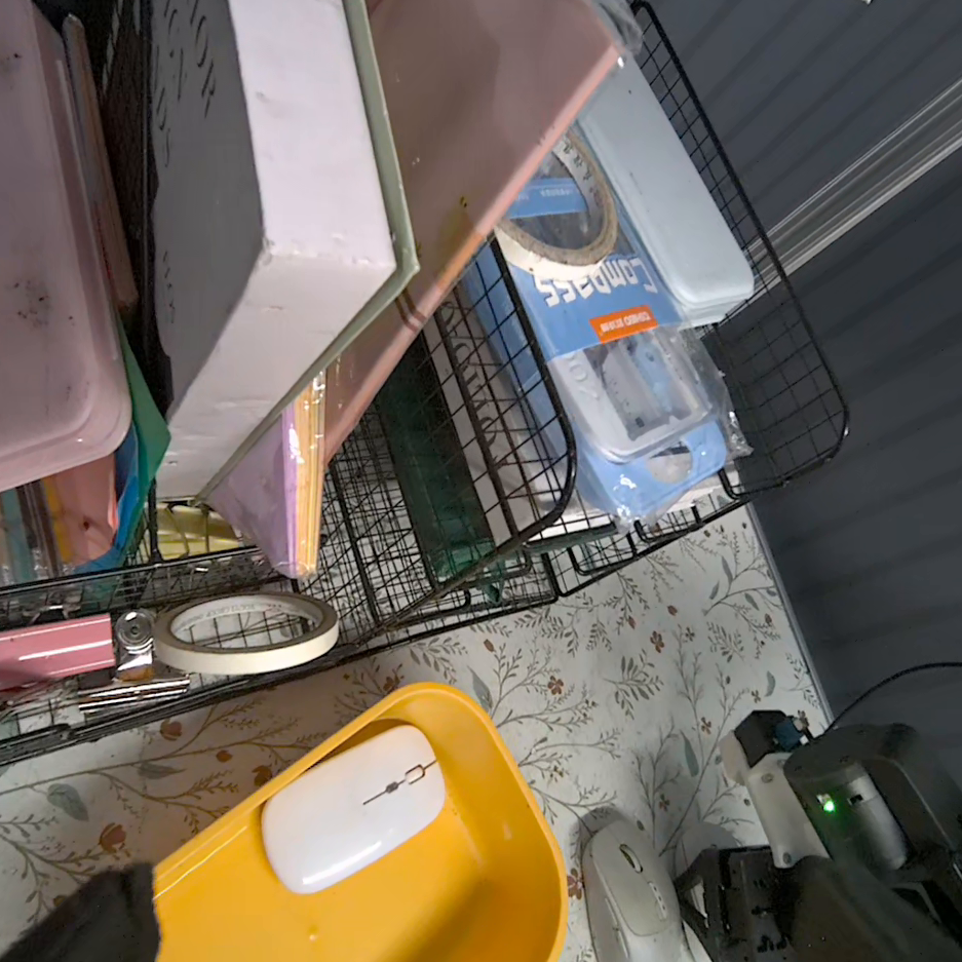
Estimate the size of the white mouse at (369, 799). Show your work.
Real span ~ 10.2 cm
Opposite edges: (267, 857), (436, 763)
Span in pixels = sqrt((436 - 267)**2 + (857 - 763)**2) = 193 px
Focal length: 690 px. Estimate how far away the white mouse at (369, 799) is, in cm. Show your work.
Distance from the camera = focal length * real span / span in pixels = 690 * 10.2 / 193 = 36.5 cm
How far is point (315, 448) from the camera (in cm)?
29.2
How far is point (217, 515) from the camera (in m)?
0.390
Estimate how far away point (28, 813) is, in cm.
32.0
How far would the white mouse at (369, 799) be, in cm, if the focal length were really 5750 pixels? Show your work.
Distance from the camera = focal length * real span / span in pixels = 5750 * 10.2 / 193 = 303.9 cm
